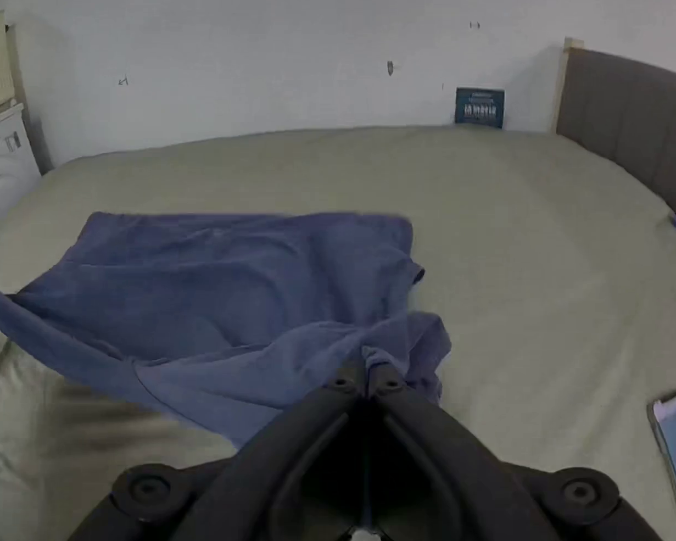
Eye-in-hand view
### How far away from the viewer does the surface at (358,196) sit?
531mm

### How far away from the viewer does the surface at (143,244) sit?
381mm

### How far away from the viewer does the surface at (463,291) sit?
344mm

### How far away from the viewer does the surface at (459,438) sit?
66mm

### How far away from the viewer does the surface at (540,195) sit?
479mm

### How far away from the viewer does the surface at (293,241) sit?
347mm

